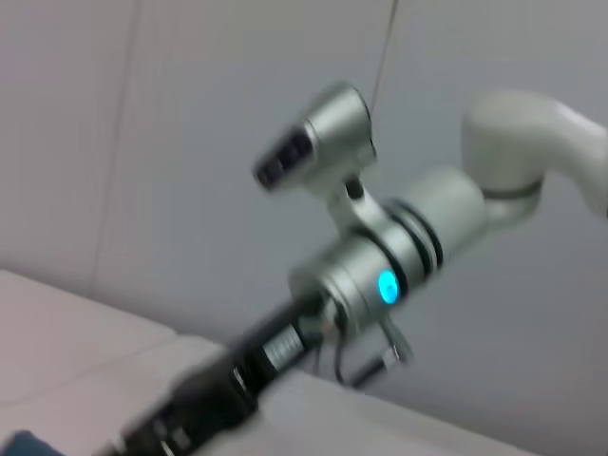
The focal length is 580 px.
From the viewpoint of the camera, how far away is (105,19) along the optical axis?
901 millimetres

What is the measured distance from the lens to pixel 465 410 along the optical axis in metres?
0.763

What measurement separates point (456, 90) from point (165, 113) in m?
0.426

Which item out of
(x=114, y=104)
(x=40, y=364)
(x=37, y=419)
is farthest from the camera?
(x=114, y=104)

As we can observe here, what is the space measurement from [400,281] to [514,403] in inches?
16.05

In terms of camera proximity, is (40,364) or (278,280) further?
(278,280)

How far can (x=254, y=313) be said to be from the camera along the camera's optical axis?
0.859m

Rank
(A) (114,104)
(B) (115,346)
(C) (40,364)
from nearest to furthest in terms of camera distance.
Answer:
1. (C) (40,364)
2. (B) (115,346)
3. (A) (114,104)

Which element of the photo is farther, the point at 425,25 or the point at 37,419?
the point at 425,25

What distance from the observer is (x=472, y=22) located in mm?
745

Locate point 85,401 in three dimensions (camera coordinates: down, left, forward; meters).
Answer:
(0.172, 0.216, 0.593)

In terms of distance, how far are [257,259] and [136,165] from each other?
24.6 centimetres

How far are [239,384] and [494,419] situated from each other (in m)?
0.487

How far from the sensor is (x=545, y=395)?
2.397 feet

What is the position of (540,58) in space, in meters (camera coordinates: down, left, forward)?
(-0.215, -0.299, 0.723)

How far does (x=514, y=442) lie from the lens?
0.746 meters

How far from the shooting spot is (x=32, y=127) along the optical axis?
95.4cm

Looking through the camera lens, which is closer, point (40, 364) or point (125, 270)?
point (40, 364)

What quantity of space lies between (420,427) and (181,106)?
1.840 ft

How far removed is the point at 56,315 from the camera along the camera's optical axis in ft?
2.691

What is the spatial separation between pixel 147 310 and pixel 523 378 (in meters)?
0.554

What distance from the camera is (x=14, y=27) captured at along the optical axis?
3.109ft

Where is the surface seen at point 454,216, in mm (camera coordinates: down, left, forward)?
(-13, -122, 453)
